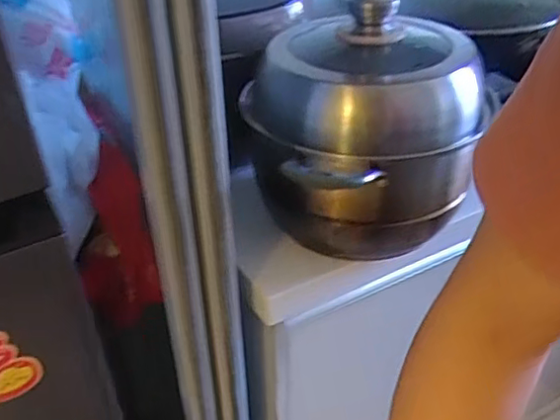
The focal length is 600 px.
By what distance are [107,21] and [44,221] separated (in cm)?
29.0

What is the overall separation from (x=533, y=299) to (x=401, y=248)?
16.55 inches

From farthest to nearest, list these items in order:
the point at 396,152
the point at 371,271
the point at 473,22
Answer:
the point at 473,22 > the point at 371,271 > the point at 396,152

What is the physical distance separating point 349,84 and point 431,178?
0.13m

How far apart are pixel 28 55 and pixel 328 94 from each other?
336 millimetres

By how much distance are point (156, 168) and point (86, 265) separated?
0.19 meters

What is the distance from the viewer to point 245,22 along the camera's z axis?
79.0 cm

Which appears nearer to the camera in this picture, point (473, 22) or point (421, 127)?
point (421, 127)

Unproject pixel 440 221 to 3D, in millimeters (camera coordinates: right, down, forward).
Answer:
(190, 15, 730)

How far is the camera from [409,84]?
631 mm

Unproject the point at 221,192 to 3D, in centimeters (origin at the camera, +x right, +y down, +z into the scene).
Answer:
(-6.2, -1.8, 64.1)

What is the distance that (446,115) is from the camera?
0.65m

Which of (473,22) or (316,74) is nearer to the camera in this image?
(316,74)

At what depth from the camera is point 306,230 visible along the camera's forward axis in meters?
0.74

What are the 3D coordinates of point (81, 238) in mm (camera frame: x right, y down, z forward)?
(-227, 33, 679)

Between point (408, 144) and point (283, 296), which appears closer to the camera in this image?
point (408, 144)

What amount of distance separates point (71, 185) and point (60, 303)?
139 millimetres

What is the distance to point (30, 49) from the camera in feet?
2.20

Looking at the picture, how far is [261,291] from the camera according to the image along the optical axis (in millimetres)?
715

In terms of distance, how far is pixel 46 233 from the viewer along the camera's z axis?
47.7 cm

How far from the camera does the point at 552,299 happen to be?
320 mm

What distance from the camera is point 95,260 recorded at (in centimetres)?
69.4

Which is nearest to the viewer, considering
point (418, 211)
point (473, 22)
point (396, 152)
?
point (396, 152)
